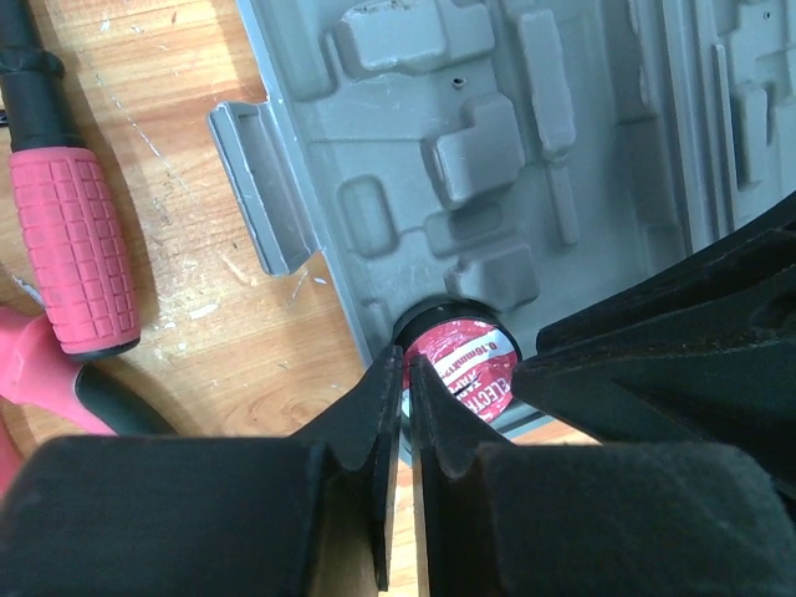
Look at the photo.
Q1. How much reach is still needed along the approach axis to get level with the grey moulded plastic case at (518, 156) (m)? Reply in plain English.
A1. In the gripper's forward direction, the gap from the tips to the grey moulded plastic case at (518, 156) measures 0.049 metres.

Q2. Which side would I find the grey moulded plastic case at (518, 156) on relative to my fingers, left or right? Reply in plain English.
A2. Compared with the jaws, the grey moulded plastic case at (518, 156) is off to the right.

